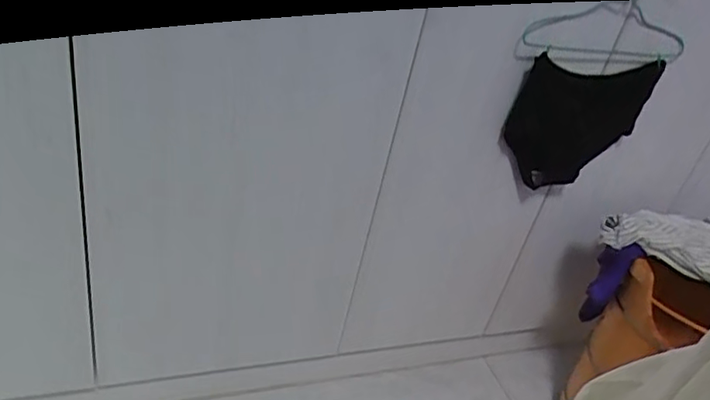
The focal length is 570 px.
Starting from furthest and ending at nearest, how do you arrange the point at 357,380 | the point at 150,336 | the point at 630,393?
the point at 357,380
the point at 150,336
the point at 630,393

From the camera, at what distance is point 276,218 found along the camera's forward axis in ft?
3.222

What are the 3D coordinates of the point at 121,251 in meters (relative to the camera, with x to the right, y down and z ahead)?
(-0.448, 0.099, 1.101)

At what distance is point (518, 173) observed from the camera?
105.5 cm

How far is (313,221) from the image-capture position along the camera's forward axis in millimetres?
1028

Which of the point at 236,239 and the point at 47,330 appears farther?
the point at 47,330

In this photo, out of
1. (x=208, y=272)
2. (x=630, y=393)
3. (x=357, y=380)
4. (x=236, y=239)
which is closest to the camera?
(x=630, y=393)

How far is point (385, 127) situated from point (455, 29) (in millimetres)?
174

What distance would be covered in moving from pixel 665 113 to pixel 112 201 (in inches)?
40.16

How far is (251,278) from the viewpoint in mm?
1158

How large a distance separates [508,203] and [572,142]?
17.2 centimetres

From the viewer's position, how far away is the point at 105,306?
122.6cm

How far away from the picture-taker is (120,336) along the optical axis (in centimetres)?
128.1

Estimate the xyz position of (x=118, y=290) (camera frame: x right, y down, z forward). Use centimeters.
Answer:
(-49.1, 18.7, 119.1)

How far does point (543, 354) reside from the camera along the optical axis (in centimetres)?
156.0

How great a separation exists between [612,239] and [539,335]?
0.522 m

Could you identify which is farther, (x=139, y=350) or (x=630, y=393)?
(x=139, y=350)

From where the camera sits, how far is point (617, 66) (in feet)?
3.131

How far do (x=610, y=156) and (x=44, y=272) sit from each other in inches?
44.39

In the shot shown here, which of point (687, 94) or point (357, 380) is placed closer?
point (687, 94)

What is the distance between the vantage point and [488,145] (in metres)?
1.010

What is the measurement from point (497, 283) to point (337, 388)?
477 millimetres

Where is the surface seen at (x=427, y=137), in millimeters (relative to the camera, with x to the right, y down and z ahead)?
(116, -100, 917)
